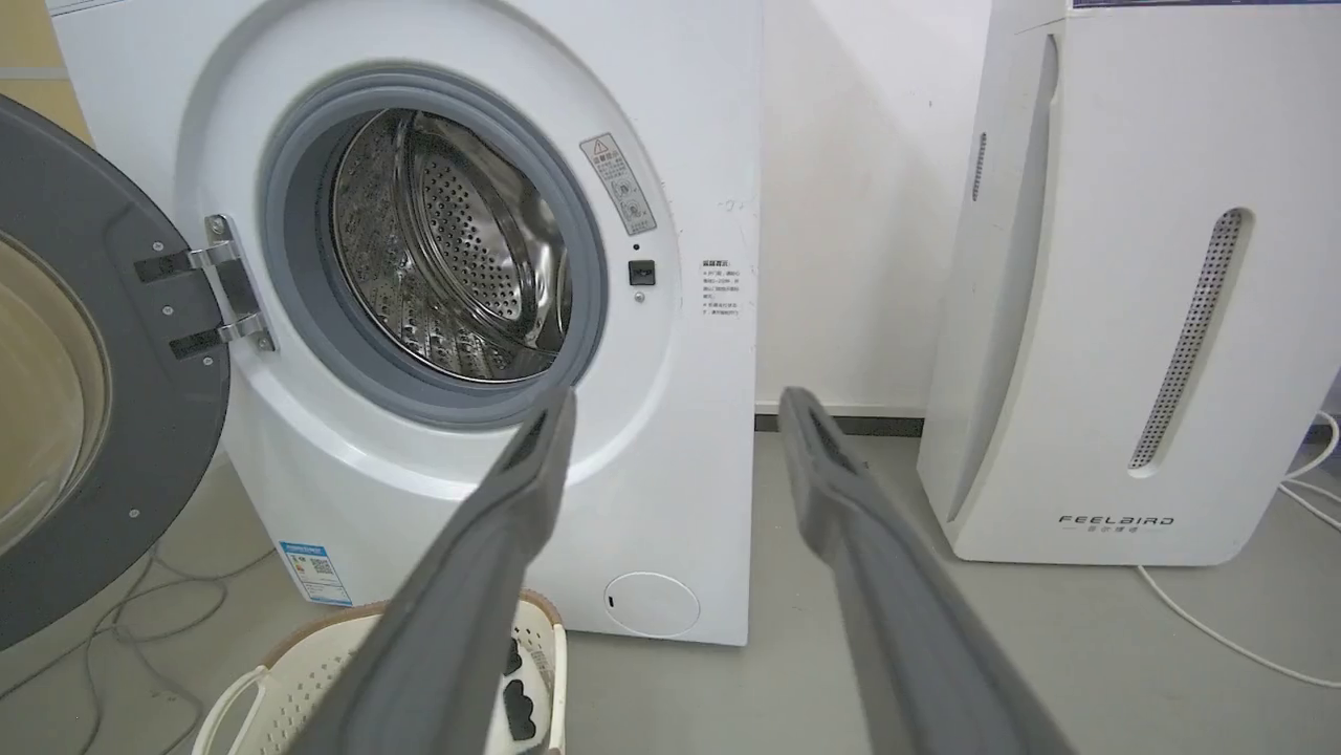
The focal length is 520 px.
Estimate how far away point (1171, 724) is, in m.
0.507
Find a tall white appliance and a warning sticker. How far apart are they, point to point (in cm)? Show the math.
Tall white appliance: pixel (1112, 314), depth ≈ 51.5 cm
Warning sticker: pixel (619, 182), depth ≈ 40.6 cm
Gap across the image ≈ 50.2 cm
Depth gap = 51.5 - 40.6 = 10.9 cm
Distance = √(gap across the image² + depth gap²) = √(50.2² + 10.9²) = 51.4 cm
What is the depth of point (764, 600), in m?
0.698
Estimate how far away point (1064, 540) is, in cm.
67.0
